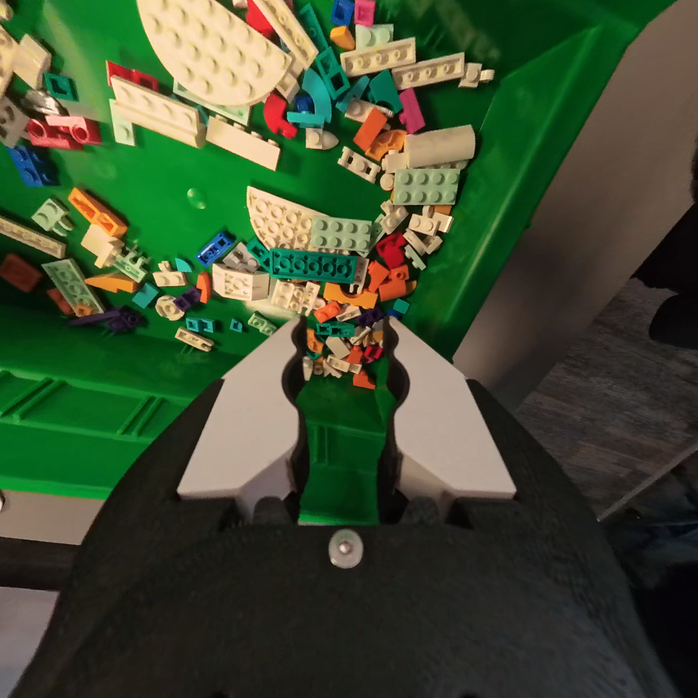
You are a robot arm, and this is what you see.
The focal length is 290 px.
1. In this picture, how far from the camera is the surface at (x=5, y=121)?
12.9 centimetres or so.
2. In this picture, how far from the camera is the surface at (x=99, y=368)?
15.9 centimetres or so.
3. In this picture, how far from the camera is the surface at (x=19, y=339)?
15.9 centimetres or so.
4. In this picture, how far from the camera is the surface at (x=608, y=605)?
4.7 centimetres or so.
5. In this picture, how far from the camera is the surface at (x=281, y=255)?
16.3 centimetres or so.
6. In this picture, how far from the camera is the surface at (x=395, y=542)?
5.1 centimetres or so.
